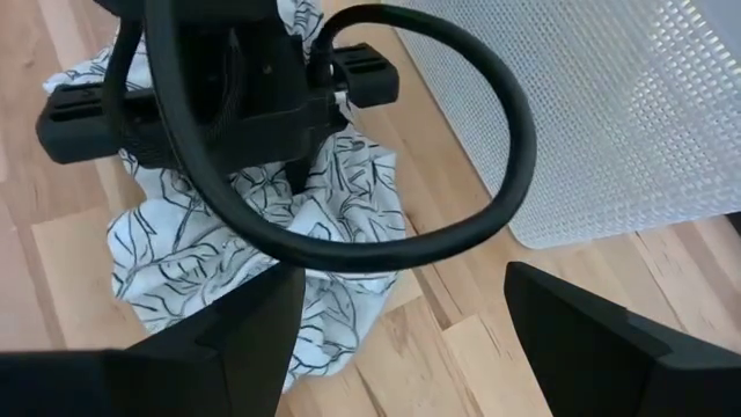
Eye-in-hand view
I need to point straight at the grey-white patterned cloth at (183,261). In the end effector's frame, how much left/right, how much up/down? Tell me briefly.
Move 0.128 meters to the left and 0.056 meters down.
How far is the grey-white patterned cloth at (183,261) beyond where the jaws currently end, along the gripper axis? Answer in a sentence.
Depth-wise, along the approach, the grey-white patterned cloth lies in front of the fingers by 0.111 meters.
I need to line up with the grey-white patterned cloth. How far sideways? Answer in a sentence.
To be in line with the grey-white patterned cloth, the fingertips should slide 0.128 meters to the left.
